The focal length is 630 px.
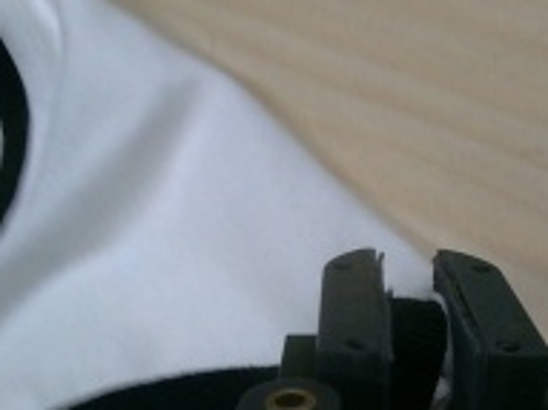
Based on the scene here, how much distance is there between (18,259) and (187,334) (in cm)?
6.1

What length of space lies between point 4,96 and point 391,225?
0.393 ft

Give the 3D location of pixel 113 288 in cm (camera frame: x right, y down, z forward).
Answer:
(-3.5, 1.9, 14.1)

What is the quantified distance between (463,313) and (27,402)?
92mm

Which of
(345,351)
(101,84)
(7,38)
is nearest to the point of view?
(345,351)

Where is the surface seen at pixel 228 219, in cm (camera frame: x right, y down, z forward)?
(-0.9, 0.3, 13.5)

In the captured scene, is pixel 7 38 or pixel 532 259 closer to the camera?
pixel 532 259

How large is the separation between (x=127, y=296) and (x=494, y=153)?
0.283 feet

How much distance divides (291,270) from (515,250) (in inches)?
1.81

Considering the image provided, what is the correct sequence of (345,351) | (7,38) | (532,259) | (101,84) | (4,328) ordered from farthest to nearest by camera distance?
(7,38), (101,84), (4,328), (532,259), (345,351)

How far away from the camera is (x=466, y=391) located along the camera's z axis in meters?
0.075

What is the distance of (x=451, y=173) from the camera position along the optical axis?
0.138 m

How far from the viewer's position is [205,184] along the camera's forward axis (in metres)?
0.145

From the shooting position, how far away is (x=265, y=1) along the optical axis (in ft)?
0.625

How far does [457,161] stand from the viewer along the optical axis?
0.139 meters

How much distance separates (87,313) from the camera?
14.4 centimetres

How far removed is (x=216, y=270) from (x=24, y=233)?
5.7cm

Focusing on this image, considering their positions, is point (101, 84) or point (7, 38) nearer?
point (101, 84)

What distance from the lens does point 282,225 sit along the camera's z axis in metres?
0.129

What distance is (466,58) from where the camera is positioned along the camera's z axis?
15.4 centimetres

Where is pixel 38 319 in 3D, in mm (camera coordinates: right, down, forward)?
(-54, 27, 148)

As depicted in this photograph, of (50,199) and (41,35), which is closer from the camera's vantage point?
(50,199)

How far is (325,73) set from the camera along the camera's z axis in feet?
0.548
